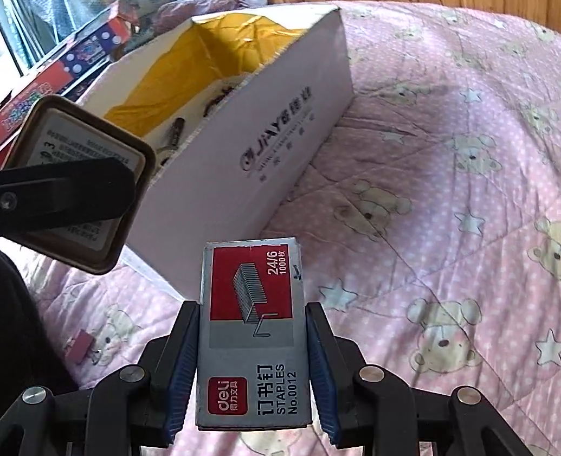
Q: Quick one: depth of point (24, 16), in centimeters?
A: 64.2 cm
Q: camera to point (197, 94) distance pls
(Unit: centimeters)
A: 44.9 cm
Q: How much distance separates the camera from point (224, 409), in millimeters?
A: 94 mm
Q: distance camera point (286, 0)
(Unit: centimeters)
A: 67.3 cm
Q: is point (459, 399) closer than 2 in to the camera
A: Nope
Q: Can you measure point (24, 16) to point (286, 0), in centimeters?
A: 80.7 cm
